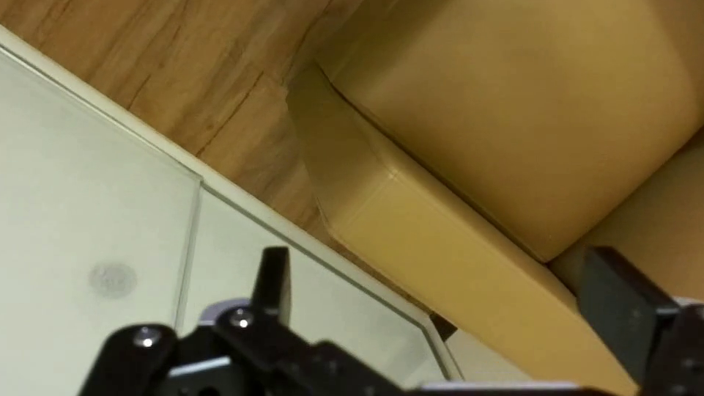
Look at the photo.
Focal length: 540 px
Of point (x=527, y=338) and point (x=601, y=147), the one farther from the camera is point (x=601, y=147).
Point (x=557, y=196) sits 843 mm from the camera.
Looking at point (x=379, y=219) and point (x=532, y=217), the camera sits closer to point (x=379, y=219).
The 3D distance between point (x=601, y=147) and point (x=532, y=217) comes to 144 mm.
